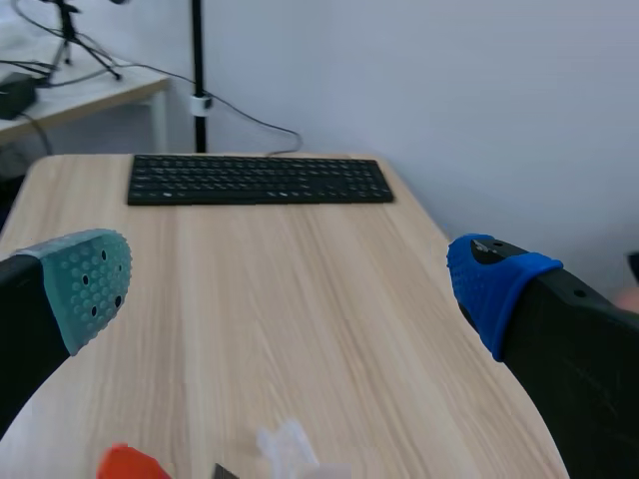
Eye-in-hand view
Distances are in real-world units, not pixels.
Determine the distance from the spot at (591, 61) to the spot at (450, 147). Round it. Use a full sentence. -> The real-world distance between the spot at (591, 61) and the spot at (450, 147) is approximately 0.24 metres.
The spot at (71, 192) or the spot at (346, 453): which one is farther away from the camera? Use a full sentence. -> Ranking the spot at (71, 192) and the spot at (346, 453) by depth, the farther comes out as the spot at (71, 192).
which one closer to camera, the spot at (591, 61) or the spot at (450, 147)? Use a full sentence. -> Looking at the spot at (591, 61) and the spot at (450, 147), the camera sits closer to the spot at (591, 61).
